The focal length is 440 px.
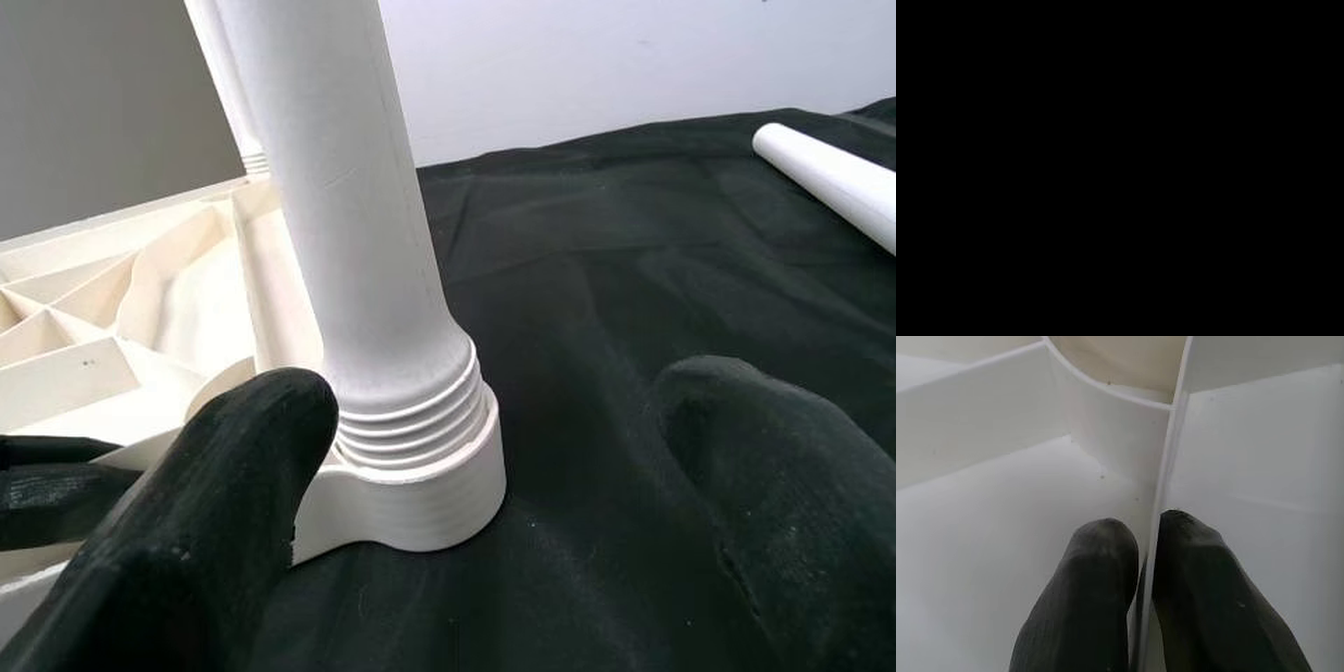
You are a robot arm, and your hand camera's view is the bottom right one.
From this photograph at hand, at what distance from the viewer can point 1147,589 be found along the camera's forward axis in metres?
0.084

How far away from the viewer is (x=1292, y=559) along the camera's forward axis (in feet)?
0.368

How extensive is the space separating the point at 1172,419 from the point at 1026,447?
4.9cm

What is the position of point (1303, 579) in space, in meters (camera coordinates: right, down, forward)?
(0.045, 0.018, 0.109)

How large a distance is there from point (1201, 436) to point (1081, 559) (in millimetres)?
67

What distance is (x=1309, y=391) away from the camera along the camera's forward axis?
0.131 metres

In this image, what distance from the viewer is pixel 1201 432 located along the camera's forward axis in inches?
4.99

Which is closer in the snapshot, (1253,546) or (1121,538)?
(1121,538)

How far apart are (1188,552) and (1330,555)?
5.5cm

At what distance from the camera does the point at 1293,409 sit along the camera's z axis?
0.130 metres

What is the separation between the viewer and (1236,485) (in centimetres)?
12.1

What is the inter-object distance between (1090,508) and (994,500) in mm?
29

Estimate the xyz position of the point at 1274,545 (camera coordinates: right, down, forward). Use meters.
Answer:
(0.039, 0.011, 0.114)

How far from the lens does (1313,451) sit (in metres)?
0.125

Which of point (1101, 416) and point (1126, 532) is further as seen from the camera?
point (1101, 416)

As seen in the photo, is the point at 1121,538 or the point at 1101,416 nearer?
the point at 1121,538

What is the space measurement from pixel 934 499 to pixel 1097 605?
3.37 inches

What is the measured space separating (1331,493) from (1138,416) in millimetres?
56

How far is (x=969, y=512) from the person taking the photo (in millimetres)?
128

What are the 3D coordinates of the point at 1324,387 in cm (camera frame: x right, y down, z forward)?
(6.0, -3.4, 13.1)

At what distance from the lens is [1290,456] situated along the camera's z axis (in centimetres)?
12.5
